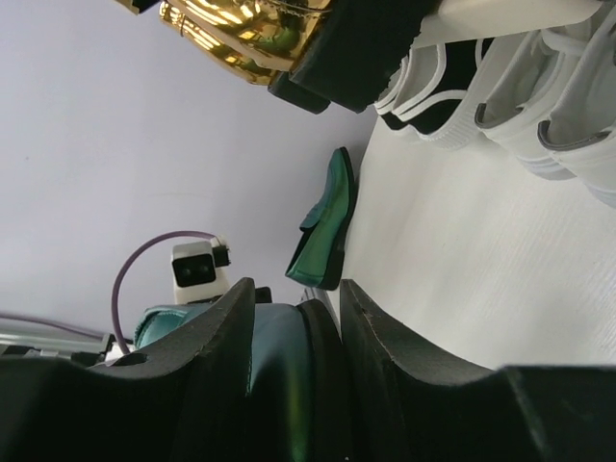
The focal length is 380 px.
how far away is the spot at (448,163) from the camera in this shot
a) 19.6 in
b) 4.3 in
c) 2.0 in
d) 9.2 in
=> a) 19.6 in
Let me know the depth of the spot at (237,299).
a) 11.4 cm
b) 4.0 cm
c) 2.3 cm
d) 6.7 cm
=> a) 11.4 cm
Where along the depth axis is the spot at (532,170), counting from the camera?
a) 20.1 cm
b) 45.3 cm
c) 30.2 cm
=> c) 30.2 cm
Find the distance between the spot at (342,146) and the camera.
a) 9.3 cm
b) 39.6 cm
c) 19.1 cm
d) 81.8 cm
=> d) 81.8 cm
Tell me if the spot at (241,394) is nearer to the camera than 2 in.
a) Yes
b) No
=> b) No
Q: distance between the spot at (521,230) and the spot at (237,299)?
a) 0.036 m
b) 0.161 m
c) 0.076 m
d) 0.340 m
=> d) 0.340 m
